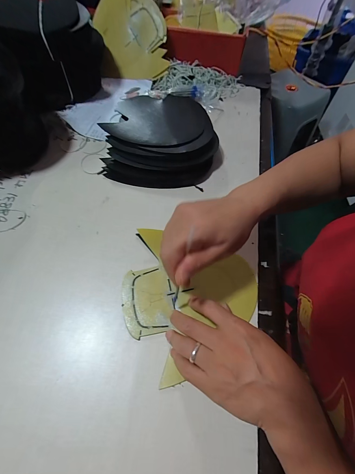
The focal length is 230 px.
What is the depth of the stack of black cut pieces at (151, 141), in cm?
44.5
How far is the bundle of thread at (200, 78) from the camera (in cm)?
54.3
